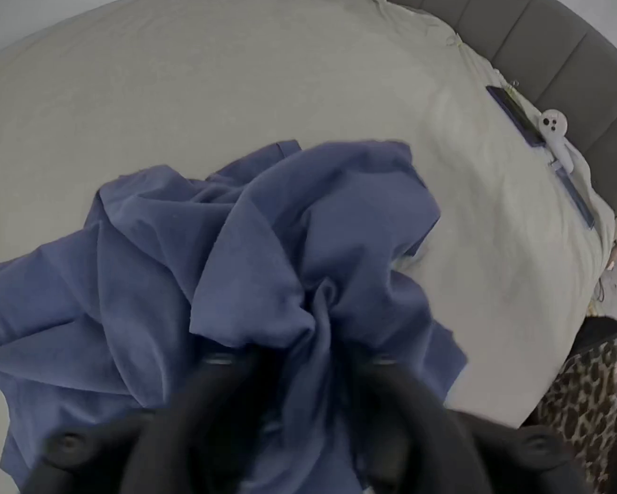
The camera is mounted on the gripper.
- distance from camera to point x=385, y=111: 27.9 cm.
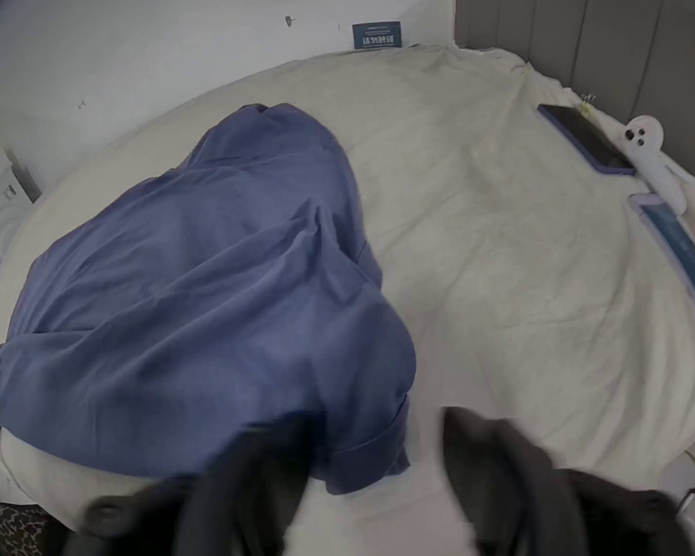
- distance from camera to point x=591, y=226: 16.9 cm.
